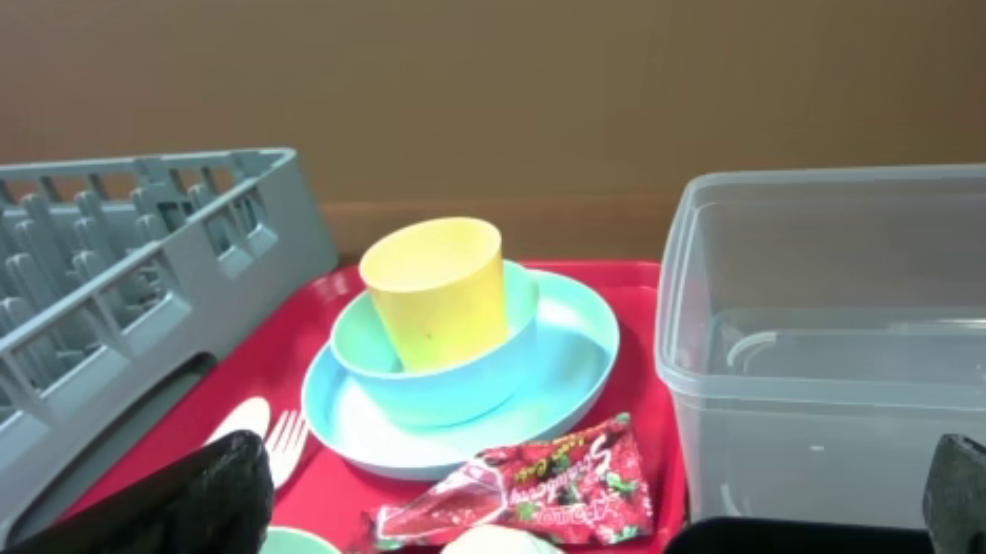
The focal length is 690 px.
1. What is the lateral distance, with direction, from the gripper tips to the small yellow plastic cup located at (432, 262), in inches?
Maybe 3.4 inches left.
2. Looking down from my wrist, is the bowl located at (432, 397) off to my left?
Yes.
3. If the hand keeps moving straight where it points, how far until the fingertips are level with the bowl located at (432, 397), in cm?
Approximately 20.4 centimetres.
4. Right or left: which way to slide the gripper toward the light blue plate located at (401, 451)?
Confirmed: left.
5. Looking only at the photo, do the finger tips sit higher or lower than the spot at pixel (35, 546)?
The finger tips are higher in the photo.
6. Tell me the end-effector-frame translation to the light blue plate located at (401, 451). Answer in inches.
Move 4.0 inches left, 7.2 inches down and 7.6 inches forward.
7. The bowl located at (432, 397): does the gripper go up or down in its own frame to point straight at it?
To aim directly at the bowl located at (432, 397), the end effector must shift, in its own frame, down.
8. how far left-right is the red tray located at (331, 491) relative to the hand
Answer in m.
That's 0.135 metres left.
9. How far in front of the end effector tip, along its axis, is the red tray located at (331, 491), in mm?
Something like 179 millimetres.
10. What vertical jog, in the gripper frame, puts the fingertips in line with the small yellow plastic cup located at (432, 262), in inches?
The gripper should go 3.8 inches down.
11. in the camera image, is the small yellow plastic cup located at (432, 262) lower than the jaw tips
No.
